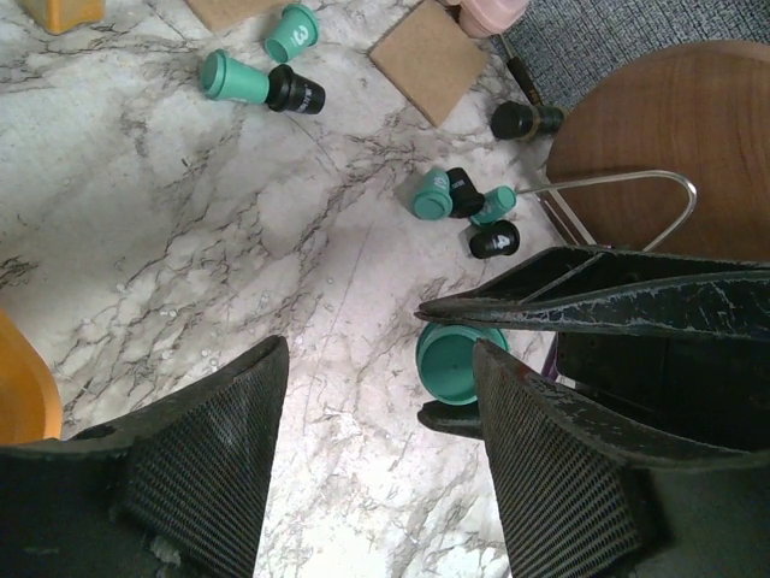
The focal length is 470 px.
Does the distance from the fingertips to the cork square at pixel [427, 54], in a straight line, come to at most 60 cm?
1) Yes
2) No
Answer:
1
What lateral direction in this image must the round wooden board at pixel [674, 157] travel to become aligned with the gripper?
1) right
2) left
Answer:
2
To drag the cork square at pixel [427, 54] across to the round wooden board at pixel [674, 157], does it go up or down in the image?
1) up
2) down
Answer:
2
